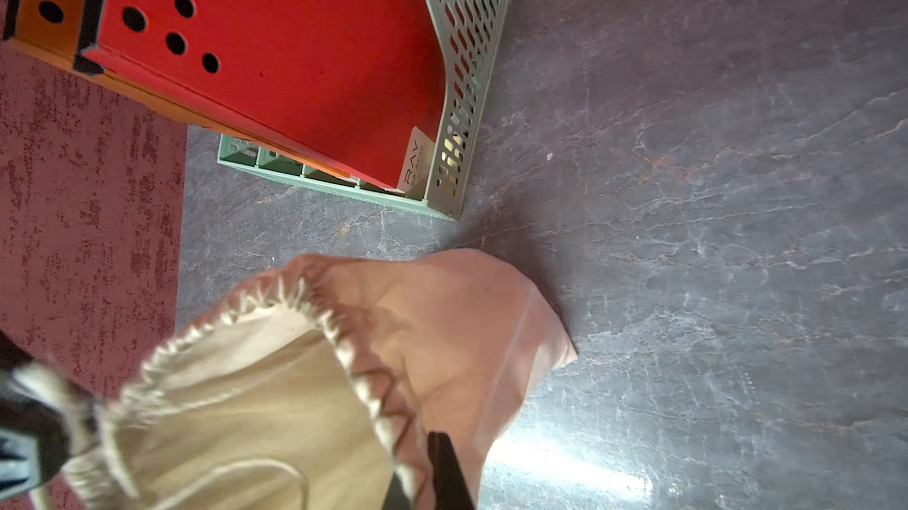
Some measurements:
Along the tool axis, the green file organiser at pixel (462, 100) sits beyond the tool tip by 12.0 inches.
Aligning the TCP with the green file organiser at pixel (462, 100) requires a shift to the right.
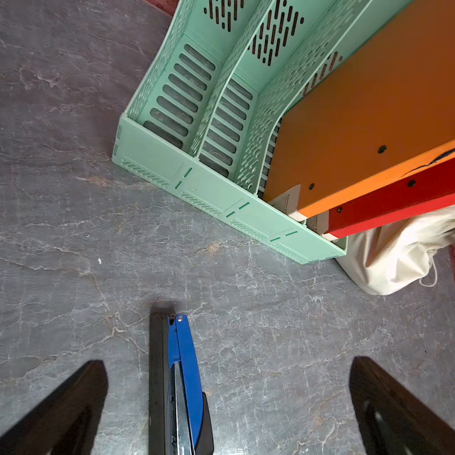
Along the tool axis, the blue stapler at pixel (178, 390) sits beyond the tool tip by 4.1 inches.
Aligning the TCP with the blue stapler at pixel (178, 390) requires a shift to the left.
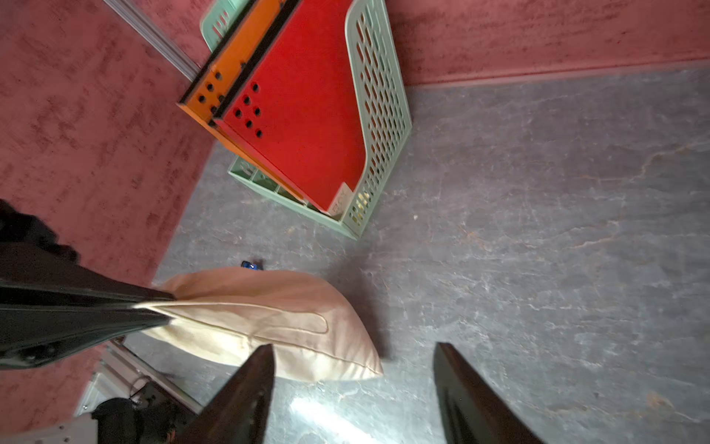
Along the tool axis, the bag at pixel (265, 318) sits beyond the tool tip by 3.2 inches.
Aligning the TCP with the bag at pixel (265, 318) requires a shift to the left.
